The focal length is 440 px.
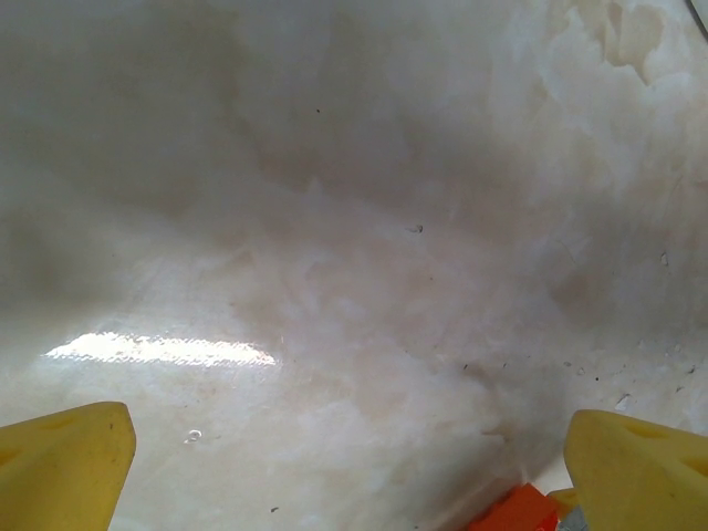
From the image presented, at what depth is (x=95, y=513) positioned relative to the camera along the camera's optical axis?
0.270 ft

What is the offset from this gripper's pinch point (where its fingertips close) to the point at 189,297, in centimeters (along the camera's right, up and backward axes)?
(-4.8, 2.6, -3.7)

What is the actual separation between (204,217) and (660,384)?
1.056 ft

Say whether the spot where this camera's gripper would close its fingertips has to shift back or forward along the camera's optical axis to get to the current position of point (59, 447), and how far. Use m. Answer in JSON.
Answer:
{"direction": "back", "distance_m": 0.022}

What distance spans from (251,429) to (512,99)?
6.13 inches

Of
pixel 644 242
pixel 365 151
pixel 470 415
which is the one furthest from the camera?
pixel 644 242

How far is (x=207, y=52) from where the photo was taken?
11.3cm

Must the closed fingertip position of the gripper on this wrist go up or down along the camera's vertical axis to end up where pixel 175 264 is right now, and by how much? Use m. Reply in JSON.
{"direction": "up", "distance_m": 0.035}

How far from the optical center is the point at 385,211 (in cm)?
15.3

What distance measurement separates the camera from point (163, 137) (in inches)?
4.52

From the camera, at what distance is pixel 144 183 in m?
0.116

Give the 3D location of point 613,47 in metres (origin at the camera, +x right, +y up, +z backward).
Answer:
(0.111, 0.092, -0.179)

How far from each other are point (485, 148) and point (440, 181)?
0.023 m

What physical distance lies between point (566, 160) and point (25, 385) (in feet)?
0.692

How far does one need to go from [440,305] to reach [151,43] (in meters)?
0.134

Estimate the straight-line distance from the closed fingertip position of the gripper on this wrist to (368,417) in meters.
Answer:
0.091

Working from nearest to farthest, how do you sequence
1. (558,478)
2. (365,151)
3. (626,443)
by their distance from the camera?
(626,443) → (365,151) → (558,478)

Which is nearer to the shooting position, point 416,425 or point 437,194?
point 437,194

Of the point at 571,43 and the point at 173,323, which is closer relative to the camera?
the point at 173,323

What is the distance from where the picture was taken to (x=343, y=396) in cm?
17.0

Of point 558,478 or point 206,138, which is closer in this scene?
point 206,138

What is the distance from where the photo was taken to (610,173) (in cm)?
20.2

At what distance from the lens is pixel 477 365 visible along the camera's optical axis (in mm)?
201

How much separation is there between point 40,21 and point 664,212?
0.278 m

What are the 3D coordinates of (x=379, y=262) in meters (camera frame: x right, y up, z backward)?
(0.012, 0.002, -0.159)

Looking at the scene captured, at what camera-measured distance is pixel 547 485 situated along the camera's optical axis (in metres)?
0.266

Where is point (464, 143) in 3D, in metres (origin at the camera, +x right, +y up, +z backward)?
(0.043, 0.046, -0.160)
